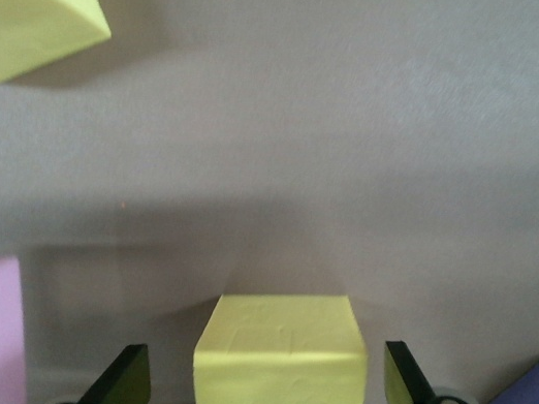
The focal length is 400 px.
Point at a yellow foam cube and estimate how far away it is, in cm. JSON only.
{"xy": [281, 360], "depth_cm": 13.2}
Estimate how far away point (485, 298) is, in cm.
19.8
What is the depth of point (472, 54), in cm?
18.3
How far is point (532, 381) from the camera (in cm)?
19.4
